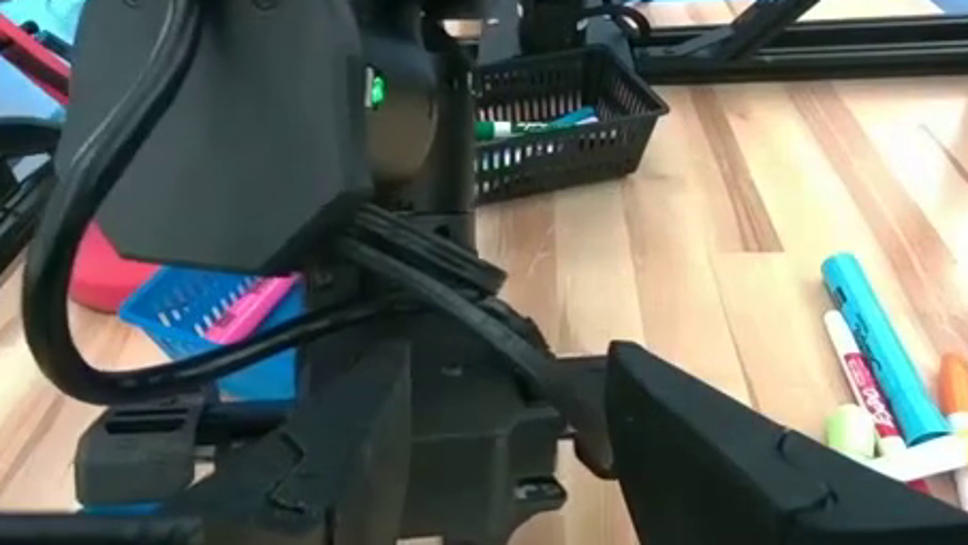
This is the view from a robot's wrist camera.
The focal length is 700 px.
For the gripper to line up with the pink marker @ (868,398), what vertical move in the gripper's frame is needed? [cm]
down 10.7

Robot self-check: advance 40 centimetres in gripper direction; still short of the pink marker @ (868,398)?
No.

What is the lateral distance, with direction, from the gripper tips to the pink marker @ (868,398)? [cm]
right 17.5

